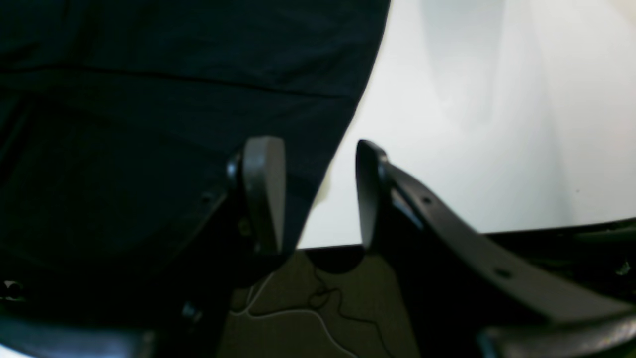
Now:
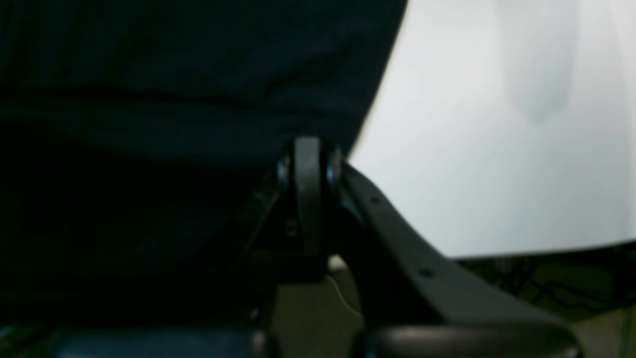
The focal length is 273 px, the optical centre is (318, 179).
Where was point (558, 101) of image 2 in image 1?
[484, 116]
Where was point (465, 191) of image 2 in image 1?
hidden
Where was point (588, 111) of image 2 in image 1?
[509, 123]
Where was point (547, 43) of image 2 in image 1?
[469, 73]
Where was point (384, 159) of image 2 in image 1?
[346, 162]
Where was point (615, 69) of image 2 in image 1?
[527, 92]
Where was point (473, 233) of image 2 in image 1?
hidden
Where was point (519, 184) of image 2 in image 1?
[461, 182]
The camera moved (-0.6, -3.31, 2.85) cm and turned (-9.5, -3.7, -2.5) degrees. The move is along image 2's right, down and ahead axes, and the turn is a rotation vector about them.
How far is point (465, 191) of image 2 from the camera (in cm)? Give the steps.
Match in image 1: hidden, so can't triangulate
Depth ≈ 18.4 cm
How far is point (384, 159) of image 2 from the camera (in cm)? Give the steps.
Match in image 1: (346, 162)
Lens distortion: small
With the camera's turn undone = (346, 162) rotated by (9.5, 3.7, 2.5) degrees = (367, 117)
Parallax in y = 117 − 159 = -42 px
Pixels from centre = 117 − 179 = -62 px
Depth = (focal length × move down − pixels from centre × move ahead) ÷ parallax = (273 × (-3.31) − (-62) × 2.85) ÷ (-42) = (-903.63 − (-176.7)) ÷ (-42) = -726.93 ÷ (-42) = 17.3 cm
